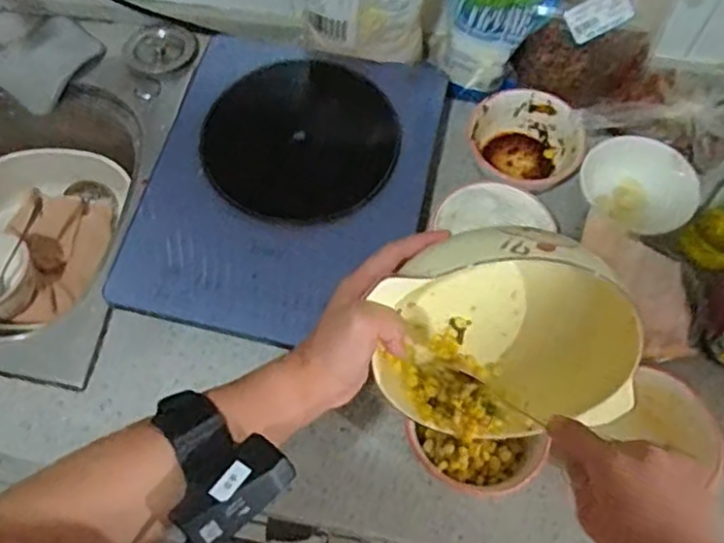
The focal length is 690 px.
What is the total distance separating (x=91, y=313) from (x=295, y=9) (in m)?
0.420

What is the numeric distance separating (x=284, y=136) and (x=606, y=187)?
33.8cm

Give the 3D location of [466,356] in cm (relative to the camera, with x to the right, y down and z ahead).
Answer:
(8.4, 6.9, 58.2)

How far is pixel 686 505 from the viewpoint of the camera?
426 mm

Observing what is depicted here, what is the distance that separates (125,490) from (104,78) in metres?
0.583

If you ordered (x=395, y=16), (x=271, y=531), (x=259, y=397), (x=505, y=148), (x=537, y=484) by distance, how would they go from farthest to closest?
1. (x=271, y=531)
2. (x=505, y=148)
3. (x=395, y=16)
4. (x=537, y=484)
5. (x=259, y=397)

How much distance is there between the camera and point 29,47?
2.684 feet

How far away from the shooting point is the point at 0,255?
0.845m

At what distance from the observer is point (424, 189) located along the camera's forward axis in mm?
716

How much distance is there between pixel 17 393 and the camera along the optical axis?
0.651m

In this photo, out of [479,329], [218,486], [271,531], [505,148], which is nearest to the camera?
[218,486]

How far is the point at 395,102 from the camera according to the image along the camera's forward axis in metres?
0.742

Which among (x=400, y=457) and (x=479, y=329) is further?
(x=400, y=457)

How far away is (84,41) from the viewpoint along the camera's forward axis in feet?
2.683

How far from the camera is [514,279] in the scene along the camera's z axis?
536 mm

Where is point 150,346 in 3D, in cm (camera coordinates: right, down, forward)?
(-20.9, 7.4, 67.3)

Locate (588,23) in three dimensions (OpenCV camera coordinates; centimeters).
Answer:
(21.6, -23.9, 67.9)

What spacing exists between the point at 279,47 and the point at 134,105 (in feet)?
0.618

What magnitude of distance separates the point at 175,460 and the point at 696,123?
0.600 meters

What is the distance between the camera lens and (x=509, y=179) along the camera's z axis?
29.17 inches

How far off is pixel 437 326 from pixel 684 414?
0.781 feet

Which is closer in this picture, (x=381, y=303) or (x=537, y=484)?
(x=381, y=303)

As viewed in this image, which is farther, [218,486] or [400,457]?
[400,457]
